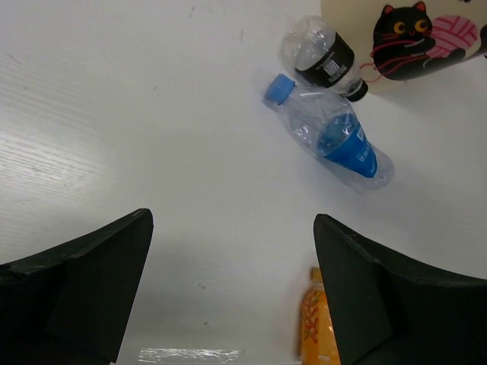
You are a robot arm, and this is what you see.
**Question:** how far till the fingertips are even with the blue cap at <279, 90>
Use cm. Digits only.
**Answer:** 22.5

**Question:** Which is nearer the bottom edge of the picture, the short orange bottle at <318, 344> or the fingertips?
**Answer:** the short orange bottle at <318, 344>

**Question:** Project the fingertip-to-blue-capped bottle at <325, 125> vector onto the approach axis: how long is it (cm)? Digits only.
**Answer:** 22.2

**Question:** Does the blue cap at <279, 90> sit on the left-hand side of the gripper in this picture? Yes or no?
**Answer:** no

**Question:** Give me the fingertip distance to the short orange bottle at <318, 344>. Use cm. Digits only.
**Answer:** 26.6

